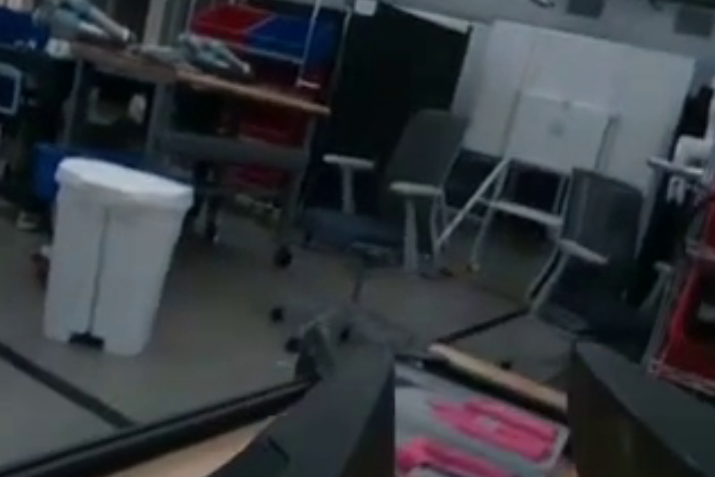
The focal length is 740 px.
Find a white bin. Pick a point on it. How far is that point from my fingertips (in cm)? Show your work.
Where the fingertips would meet: pixel (486, 378), depth: about 11.0 cm
White bin: pixel (123, 207), depth: about 246.6 cm
Ahead = object depth - fingertip depth = 246.6 - 11.0 = 235.6 cm
Right of the fingertips: about -99.9 cm
Down from the fingertips: about -15.9 cm
Distance = sqrt(ahead^2 + right^2 + down^2) = sqrt(235.6^2 + (-99.9)^2 + (-15.9)^2) = 256.4 cm
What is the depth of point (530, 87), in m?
5.452
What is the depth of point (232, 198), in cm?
487.3
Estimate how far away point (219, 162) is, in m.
4.305
